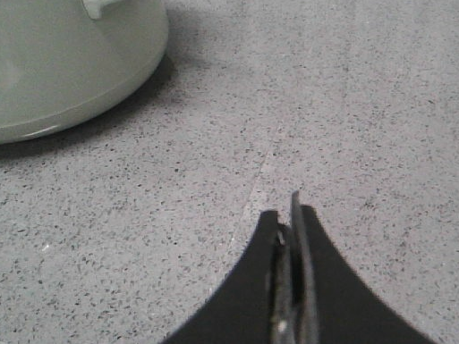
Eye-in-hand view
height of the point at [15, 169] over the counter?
0.0 cm

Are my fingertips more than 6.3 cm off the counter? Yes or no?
Yes

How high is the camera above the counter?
25.0 cm

